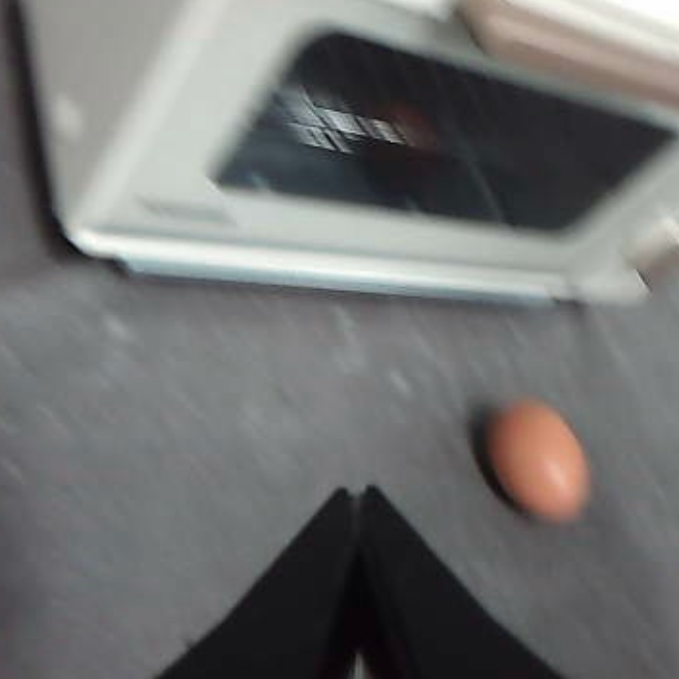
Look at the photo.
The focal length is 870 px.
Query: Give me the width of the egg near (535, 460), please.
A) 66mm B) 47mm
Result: B)
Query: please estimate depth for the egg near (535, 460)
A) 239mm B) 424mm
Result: B)
